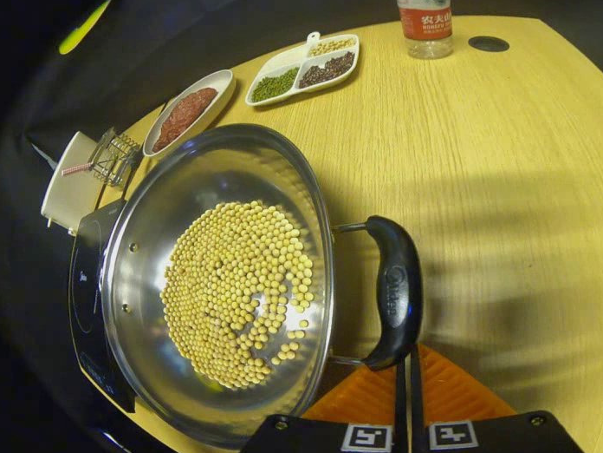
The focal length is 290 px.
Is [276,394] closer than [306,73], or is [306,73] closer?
[276,394]

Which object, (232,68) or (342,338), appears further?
(232,68)

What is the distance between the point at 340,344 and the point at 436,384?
0.095 metres

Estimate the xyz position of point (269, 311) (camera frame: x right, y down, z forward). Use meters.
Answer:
(-0.028, 0.072, 0.208)

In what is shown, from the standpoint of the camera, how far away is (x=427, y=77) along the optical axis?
0.791 ft

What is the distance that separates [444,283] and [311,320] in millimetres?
98

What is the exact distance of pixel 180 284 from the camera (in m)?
0.270

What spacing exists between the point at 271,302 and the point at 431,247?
0.423 ft

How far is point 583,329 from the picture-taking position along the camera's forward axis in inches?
3.71

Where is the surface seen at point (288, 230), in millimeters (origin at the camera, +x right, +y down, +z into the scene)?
(-10, 3, 225)

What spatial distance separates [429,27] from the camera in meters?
0.211

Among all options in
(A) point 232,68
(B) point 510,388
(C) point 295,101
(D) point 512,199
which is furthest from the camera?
(A) point 232,68

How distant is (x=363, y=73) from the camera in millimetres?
289

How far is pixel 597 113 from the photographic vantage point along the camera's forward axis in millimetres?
130

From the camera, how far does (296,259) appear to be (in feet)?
0.696

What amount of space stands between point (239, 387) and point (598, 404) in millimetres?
274

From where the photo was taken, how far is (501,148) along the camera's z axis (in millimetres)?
172
